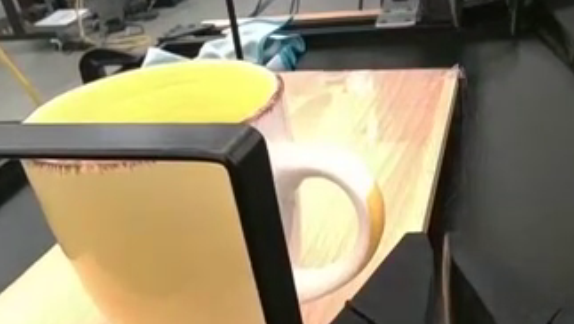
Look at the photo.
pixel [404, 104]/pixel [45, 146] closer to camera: Pixel [45, 146]
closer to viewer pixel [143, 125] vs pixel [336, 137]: Pixel [143, 125]
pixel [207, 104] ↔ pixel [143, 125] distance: 5 in
